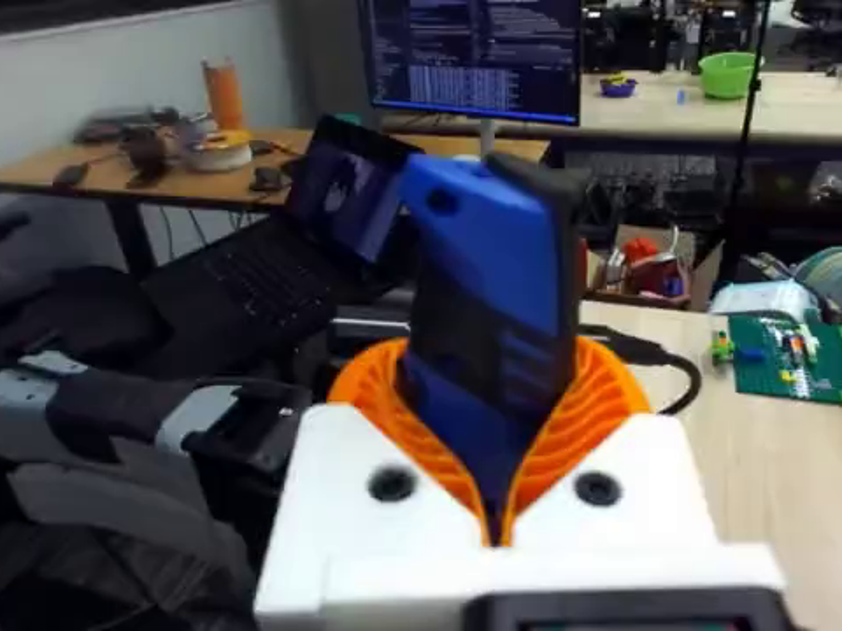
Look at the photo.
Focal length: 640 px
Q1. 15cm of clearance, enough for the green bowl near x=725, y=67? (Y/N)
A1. N

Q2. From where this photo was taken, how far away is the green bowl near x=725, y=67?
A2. 262.3cm

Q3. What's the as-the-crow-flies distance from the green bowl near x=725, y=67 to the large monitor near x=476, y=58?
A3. 150.8cm

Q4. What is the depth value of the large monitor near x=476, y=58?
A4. 157.8cm

